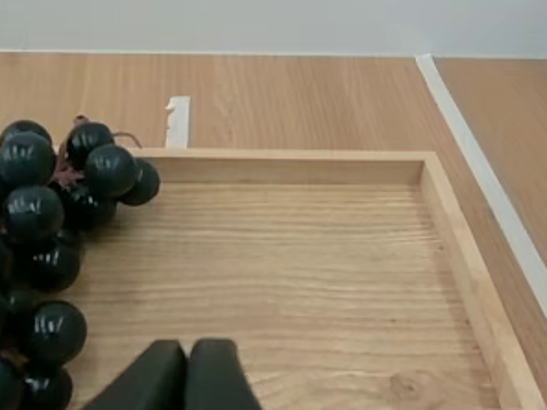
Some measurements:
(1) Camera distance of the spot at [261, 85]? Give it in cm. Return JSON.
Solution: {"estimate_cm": 44.8}
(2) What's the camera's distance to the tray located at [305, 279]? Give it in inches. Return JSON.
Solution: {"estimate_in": 11.9}
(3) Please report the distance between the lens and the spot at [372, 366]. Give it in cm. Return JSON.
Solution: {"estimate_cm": 26.7}
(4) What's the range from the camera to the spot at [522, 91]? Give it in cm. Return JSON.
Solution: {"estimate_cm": 46.1}
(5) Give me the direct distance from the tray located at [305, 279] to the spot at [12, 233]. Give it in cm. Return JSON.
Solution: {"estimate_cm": 11.9}
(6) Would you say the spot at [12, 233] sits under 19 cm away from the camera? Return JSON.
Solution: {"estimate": false}
